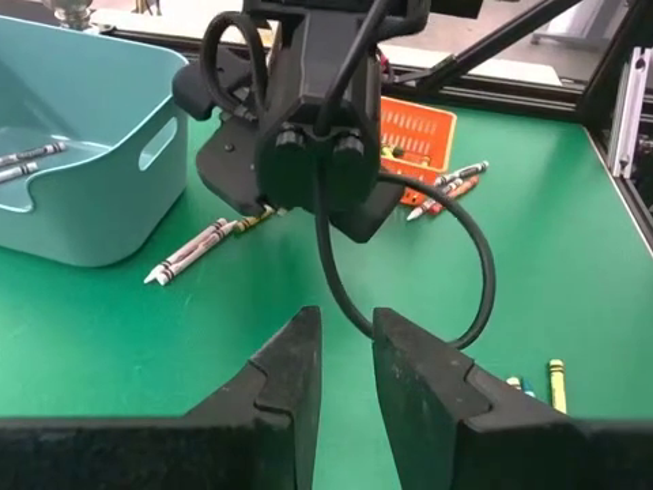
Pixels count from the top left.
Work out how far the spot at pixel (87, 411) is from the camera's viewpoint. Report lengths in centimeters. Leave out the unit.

28.0

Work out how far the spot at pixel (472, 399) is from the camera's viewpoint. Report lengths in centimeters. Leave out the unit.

6.3

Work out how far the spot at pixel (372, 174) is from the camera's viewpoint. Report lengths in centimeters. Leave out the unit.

20.7

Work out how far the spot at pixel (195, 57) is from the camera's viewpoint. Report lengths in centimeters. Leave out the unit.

61.8

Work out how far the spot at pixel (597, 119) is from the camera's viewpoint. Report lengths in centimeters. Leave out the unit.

58.2

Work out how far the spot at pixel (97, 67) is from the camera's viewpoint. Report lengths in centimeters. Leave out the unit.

41.0

